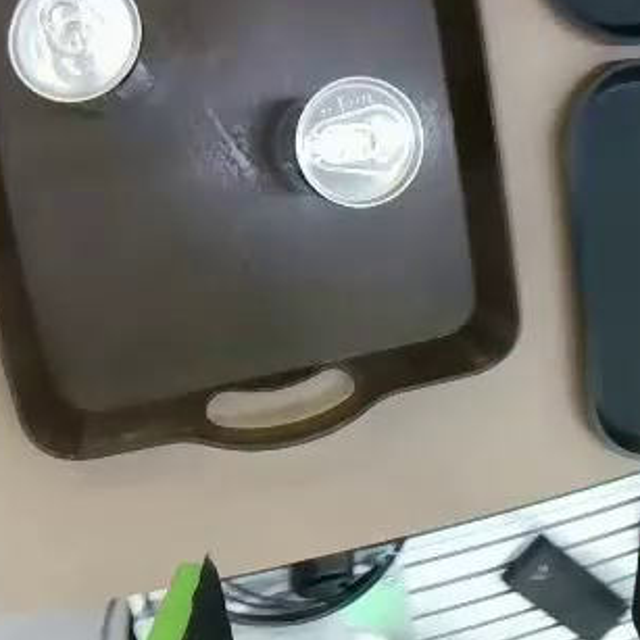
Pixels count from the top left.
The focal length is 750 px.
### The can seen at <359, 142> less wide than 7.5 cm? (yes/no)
Yes.

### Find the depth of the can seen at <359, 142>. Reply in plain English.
Estimated at 28.6 cm.

